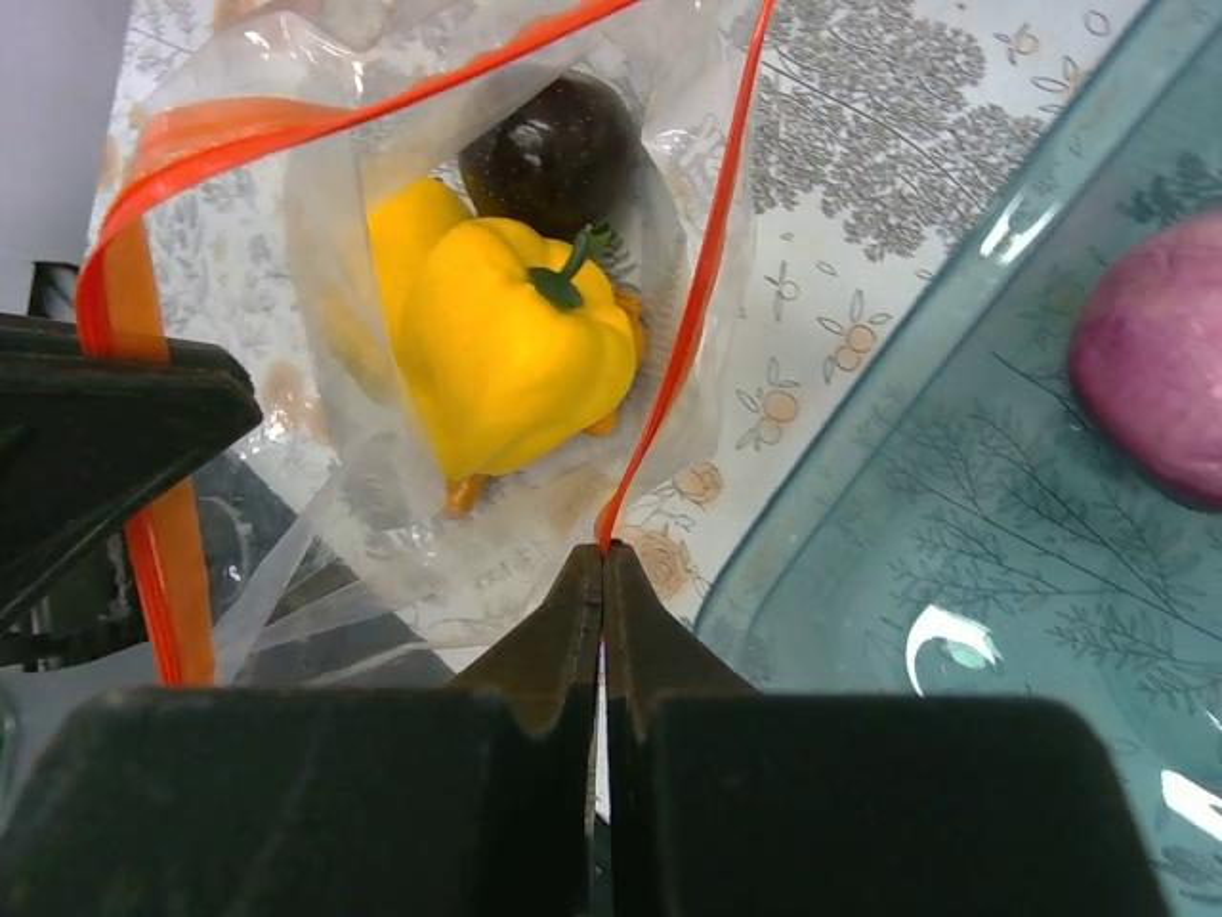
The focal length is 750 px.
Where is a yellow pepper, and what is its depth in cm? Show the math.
Position in the image: (520, 344)
Edges: (470, 220), (560, 444)
Size in the image = √((560 − 470)² + (444 − 220)²) = 241 px
True size ≈ 7.8 cm
Distance from the camera = focal length × true size ÷ size in the image = 750 × 7.8 ÷ 241 = 24.3 cm
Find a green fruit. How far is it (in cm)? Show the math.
Position in the image: (548, 170)
Edges: (516, 111), (598, 222)
Size in the image = √((598 − 516)² + (222 − 111)²) = 138 px
True size ≈ 4.8 cm
Distance from the camera = focal length × true size ÷ size in the image = 750 × 4.8 ÷ 138 = 26.1 cm
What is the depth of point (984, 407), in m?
0.238
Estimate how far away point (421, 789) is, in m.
0.031
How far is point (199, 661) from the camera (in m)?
0.169
